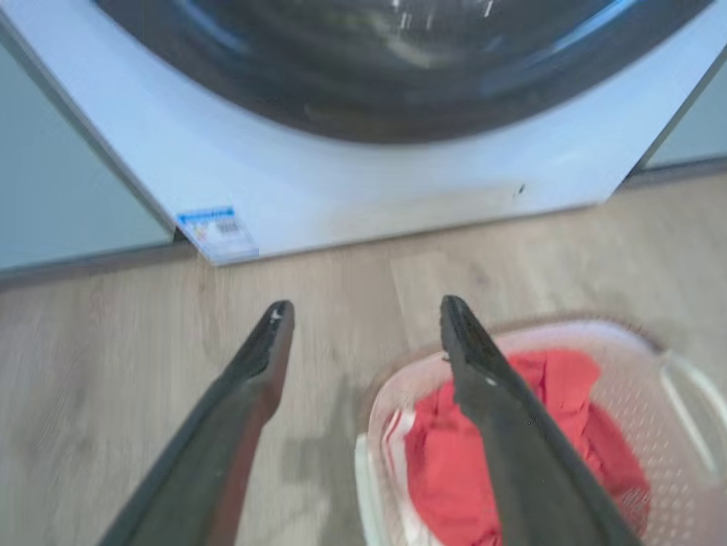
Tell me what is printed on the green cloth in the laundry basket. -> The cloth in the basket is red, not green, and no clear print can be made out on it.
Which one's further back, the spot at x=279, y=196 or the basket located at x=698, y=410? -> The spot at x=279, y=196.
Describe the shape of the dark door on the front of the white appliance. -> The dark door appears round, with its curved lower edge in view.
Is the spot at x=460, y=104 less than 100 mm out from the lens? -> Nope.
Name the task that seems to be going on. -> Doing laundry
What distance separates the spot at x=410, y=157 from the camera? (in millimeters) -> ~401 mm.
